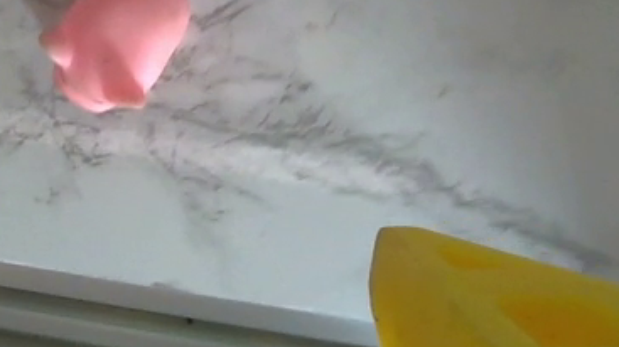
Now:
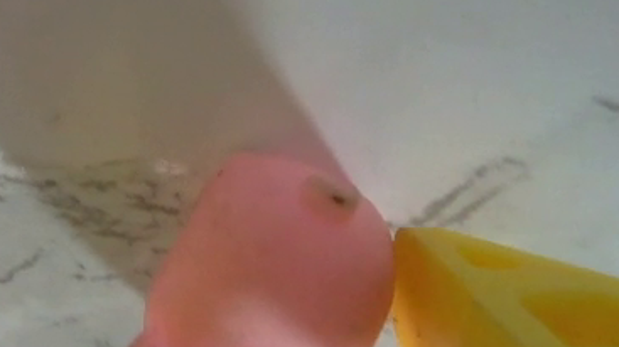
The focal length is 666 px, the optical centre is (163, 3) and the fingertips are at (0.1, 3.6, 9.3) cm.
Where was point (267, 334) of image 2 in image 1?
[116, 28]
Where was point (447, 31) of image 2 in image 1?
out of view
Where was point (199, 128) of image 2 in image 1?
out of view
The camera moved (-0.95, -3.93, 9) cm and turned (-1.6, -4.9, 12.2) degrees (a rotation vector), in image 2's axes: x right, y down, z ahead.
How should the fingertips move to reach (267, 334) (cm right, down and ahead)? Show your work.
Match in image 1: (116, 28)
Lens distortion: small
Without the rotation = (116, 28) rotated by (1.6, 4.9, -12.2) degrees = (177, 13)
Disparity in y = 13 - 334 = -321 px
Pixels from centre = 13 - 3 = 10 px
Depth = (focal length * move down - pixels from centre * move ahead) / disparity = (666 * (-3.93) - 10 * 9) / (-321) = (-2617.38 - 90) / (-321) = -2707.38 / (-321) = 8.4 cm
Right of the camera = (x - centre x) * depth / focal length = (267 - 163) * 8.4 / 666 = 1.3 cm
Down from the camera = (y - centre y) * depth / focal length = (334 - 3) * 8.4 / 666 = 4.2 cm
Offset = (right, down, depth) - fingertips = (1.3, 4.2, 8.4) - (0.1, 3.6, 9.3) = (1.2, 0.6, -0.9) cm
Would the fingertips close on that exact spot? yes
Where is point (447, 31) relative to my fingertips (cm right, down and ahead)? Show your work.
Match in image 1: out of view, so can't triangulate
Depth ~ 9.4 cm
Right of the camera = (x - centre x) * depth / focal length = (447 - 163) * 9.4 / 666 = 4.0 cm
Down from the camera = (y - centre y) * depth / focal length = (31 - 3) * 9.4 / 666 = 0.4 cm
Offset = (right, down, depth) - fingertips = (4.0, 0.4, 9.4) - (0.1, 3.6, 9.3) = (3.9, -3.2, 0.1) cm
Would the fingertips close on that exact spot? no
